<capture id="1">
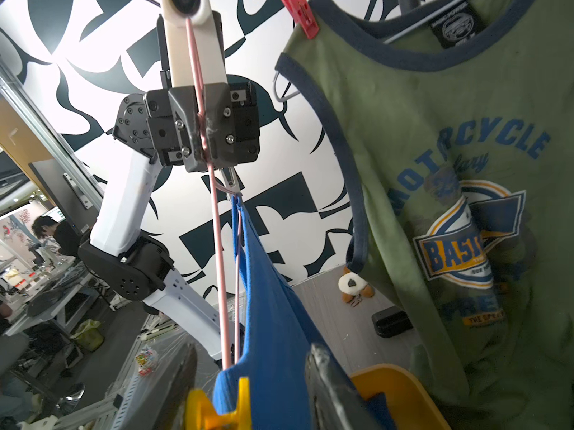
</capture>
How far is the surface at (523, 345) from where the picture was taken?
approximately 373 mm
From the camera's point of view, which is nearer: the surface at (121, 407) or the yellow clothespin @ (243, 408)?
the yellow clothespin @ (243, 408)
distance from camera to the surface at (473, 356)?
approximately 374 mm
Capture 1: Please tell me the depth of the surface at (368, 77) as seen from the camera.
approximately 261 mm
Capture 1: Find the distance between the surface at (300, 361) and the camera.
approximately 155 mm
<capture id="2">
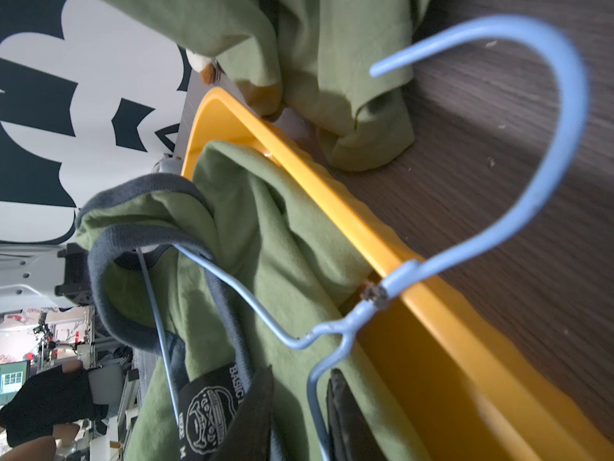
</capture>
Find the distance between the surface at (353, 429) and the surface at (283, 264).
approximately 76 mm
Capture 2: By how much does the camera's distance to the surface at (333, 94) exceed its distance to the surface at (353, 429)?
approximately 96 mm
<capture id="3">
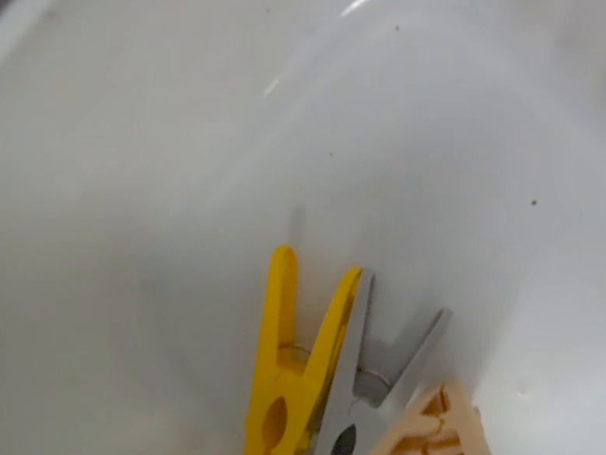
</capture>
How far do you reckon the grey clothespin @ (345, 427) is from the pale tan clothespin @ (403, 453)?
approximately 20 mm
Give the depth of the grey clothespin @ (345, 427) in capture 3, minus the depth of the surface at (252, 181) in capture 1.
-552 mm
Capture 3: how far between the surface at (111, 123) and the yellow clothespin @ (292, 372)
approximately 72 mm
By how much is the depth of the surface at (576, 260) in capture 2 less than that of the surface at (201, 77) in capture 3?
42 mm
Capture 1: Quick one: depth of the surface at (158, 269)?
approximately 411 mm
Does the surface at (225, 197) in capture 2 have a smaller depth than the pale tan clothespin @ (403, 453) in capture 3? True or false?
false
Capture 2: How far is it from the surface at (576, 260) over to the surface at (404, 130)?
approximately 91 mm
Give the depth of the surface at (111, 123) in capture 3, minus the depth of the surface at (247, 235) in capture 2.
-20 mm
